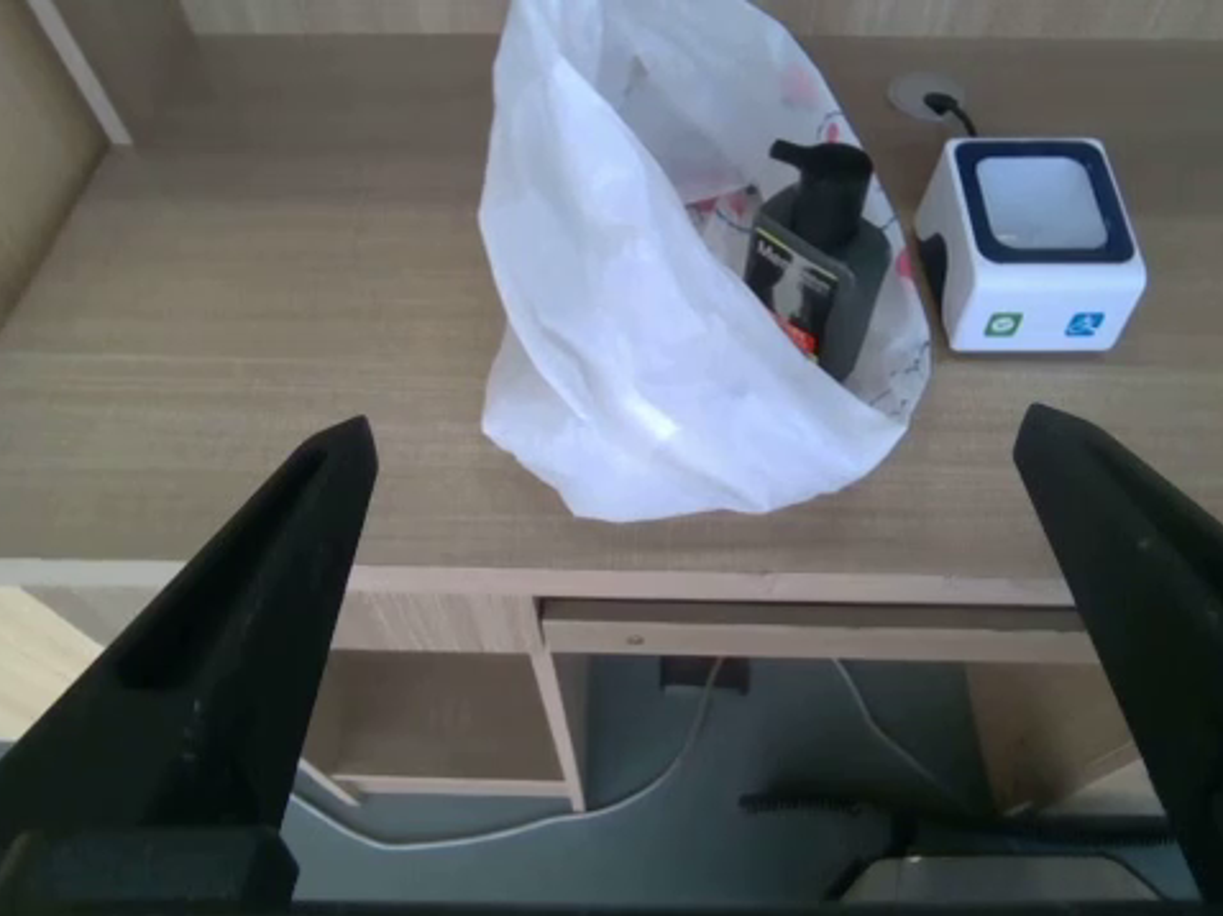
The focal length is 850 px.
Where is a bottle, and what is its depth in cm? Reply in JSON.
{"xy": [822, 254], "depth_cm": 38.3}
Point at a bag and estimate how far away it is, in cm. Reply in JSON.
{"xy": [661, 408], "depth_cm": 37.4}
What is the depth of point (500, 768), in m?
0.936
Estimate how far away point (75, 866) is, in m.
0.068
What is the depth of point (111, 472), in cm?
43.6
